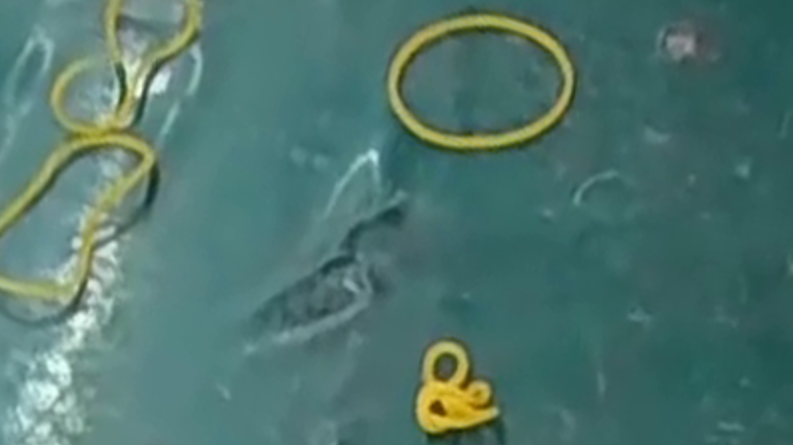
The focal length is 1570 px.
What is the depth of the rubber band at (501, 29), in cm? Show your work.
Edges: (386, 83), (576, 83)
True span ≈ 4.6 cm
Span in the image = 576 - 386 = 190 px
Depth = focal length · true span / span in the image = 1570 · 4.6 / 190 = 38.0 cm
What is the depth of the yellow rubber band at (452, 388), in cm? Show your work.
Edges: (449, 339), (449, 437)
True span ≈ 2.0 cm
Span in the image = 437 - 339 = 98 px
Depth = focal length · true span / span in the image = 1570 · 2.0 / 98 = 32.0 cm
